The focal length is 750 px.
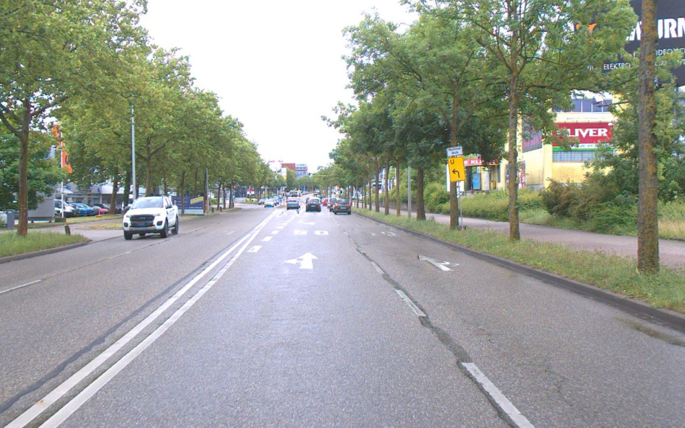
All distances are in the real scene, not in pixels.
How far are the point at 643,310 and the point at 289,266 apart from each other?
8652mm

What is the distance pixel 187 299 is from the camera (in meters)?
11.6

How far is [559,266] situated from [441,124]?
21.3 meters

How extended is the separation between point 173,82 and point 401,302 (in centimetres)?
4566

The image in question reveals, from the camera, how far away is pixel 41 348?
7896mm

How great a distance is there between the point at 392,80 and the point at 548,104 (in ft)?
21.2

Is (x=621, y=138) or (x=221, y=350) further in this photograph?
(x=621, y=138)

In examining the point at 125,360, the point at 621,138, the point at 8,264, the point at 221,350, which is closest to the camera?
the point at 125,360

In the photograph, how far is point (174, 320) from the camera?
9553 mm

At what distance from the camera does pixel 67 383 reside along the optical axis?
246 inches

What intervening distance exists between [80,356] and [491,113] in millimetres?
28824

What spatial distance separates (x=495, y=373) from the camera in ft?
22.9

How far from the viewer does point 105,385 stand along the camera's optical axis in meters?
6.22

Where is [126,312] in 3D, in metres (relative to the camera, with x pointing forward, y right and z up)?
(10.19, -2.94, -1.28)

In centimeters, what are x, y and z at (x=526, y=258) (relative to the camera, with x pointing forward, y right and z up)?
(1804, 441, -100)

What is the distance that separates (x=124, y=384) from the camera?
6.32m

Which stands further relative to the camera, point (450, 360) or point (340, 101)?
point (340, 101)

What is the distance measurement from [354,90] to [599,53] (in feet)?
33.7

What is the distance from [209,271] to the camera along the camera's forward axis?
15904 mm

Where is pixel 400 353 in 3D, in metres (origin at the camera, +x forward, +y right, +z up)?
(7.71, 0.60, -1.36)

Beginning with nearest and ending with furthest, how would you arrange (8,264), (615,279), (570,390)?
1. (570,390)
2. (615,279)
3. (8,264)

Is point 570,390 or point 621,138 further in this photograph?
point 621,138

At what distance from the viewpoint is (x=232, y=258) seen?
19.5 metres
